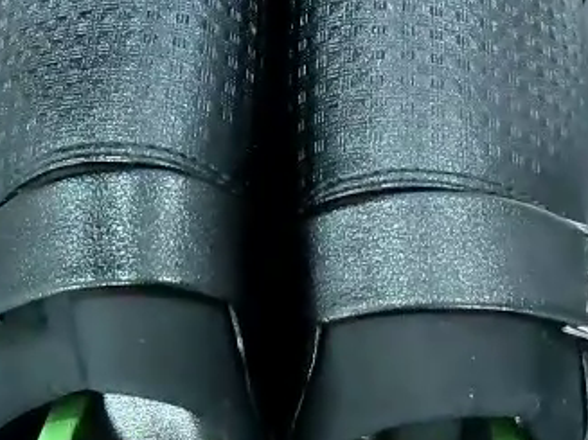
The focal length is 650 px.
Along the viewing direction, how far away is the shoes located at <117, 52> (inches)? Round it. 4 inches
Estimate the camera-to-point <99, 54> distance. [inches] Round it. 4 inches
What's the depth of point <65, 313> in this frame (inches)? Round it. 4 inches
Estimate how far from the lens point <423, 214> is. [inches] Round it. 4 inches
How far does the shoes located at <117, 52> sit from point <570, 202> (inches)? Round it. 3 inches
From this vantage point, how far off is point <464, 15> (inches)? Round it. 4 inches
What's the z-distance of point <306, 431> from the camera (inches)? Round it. 4 inches
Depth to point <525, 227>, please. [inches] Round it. 4 inches
